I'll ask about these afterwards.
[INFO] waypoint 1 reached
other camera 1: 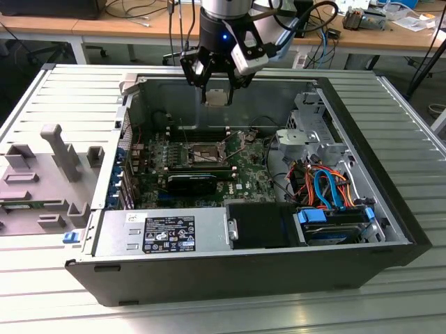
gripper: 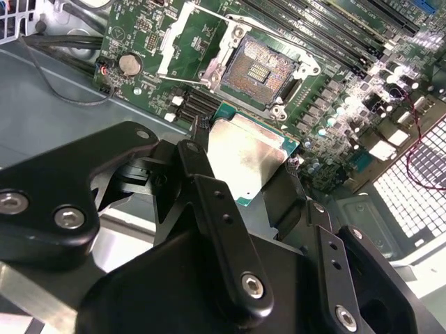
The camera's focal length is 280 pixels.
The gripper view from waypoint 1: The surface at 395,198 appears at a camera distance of 266 millimeters.
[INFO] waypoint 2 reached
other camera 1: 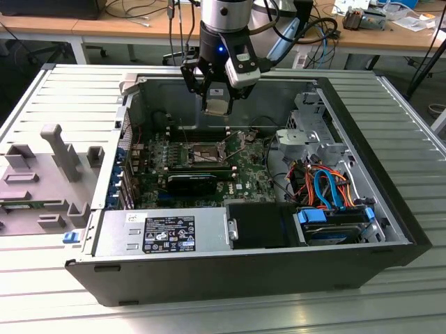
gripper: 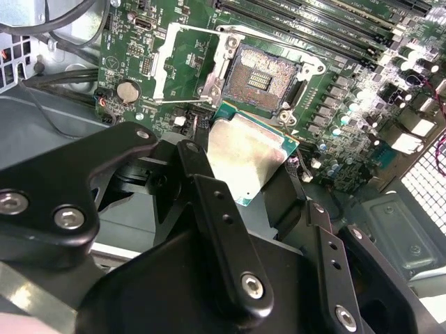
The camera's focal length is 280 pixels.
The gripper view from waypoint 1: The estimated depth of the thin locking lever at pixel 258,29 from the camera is 243 millimeters.
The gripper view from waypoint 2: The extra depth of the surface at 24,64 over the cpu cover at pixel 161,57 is 51 millimeters.
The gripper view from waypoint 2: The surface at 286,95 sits 259 millimeters from the camera.
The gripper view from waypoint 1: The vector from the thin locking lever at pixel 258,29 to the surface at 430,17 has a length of 148 millimeters.
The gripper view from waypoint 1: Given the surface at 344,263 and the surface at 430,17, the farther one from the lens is the surface at 430,17.
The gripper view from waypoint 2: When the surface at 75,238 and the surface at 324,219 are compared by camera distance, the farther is the surface at 324,219.
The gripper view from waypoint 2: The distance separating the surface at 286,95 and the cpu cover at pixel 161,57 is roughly 122 millimeters.
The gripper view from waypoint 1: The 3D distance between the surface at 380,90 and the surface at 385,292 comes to 239 millimeters.
